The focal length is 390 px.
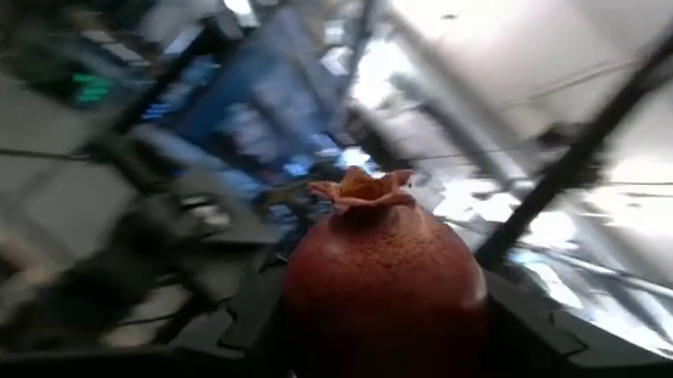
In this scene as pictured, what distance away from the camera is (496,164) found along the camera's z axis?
4.12 m

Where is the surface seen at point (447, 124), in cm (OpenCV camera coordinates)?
(120.0, -69.2, 426.1)

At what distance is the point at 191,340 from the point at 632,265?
16.075 ft

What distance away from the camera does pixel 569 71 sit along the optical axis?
2854 mm

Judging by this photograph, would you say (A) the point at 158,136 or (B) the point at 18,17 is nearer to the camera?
(A) the point at 158,136

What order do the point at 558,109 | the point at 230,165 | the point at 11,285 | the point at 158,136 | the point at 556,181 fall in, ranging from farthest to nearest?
1. the point at 558,109
2. the point at 230,165
3. the point at 158,136
4. the point at 11,285
5. the point at 556,181

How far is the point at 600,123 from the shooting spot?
1.667ft

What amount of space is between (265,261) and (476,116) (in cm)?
312.7

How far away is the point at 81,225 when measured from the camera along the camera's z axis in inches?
100.09

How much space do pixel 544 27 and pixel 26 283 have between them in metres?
3.12

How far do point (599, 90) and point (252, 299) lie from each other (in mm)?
3345

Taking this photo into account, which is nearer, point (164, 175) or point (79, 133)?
point (164, 175)

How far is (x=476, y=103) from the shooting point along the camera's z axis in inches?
153.38

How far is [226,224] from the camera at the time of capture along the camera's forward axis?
1195 millimetres

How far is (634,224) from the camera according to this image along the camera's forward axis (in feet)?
11.86

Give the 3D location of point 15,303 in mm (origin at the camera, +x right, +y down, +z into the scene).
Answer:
(-437, 155, 528)

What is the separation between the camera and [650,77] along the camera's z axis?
50.5 cm
